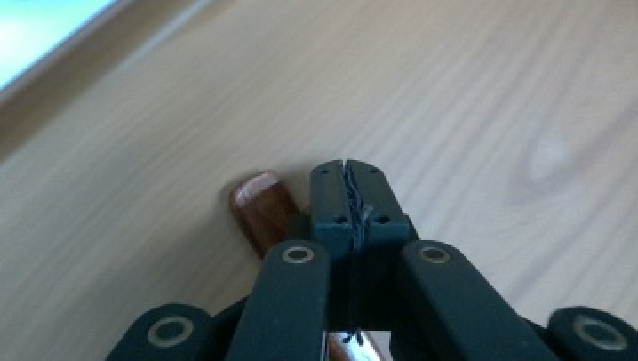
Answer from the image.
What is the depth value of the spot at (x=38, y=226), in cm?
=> 9.1 cm
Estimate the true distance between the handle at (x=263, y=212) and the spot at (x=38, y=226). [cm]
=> 5.6 cm
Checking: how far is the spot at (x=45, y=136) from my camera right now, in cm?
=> 9.4 cm
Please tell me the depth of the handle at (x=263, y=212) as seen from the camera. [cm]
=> 10.6 cm
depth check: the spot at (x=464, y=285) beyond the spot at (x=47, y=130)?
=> No
